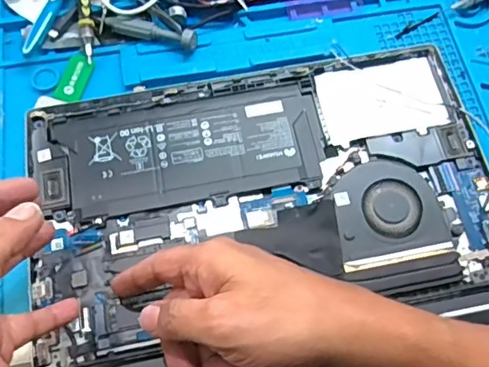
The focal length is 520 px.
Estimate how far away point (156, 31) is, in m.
0.446
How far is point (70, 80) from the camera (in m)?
0.448
